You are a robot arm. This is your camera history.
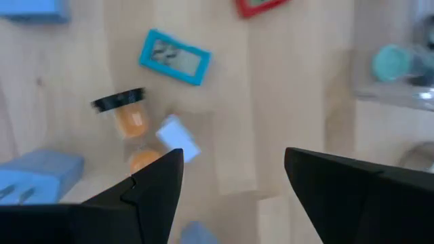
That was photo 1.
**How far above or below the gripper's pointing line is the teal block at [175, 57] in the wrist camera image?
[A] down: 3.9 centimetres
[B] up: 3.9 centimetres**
B

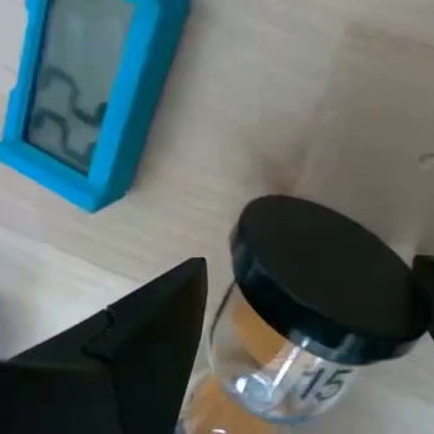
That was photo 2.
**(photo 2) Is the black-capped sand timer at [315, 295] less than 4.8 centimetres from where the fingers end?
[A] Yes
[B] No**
A

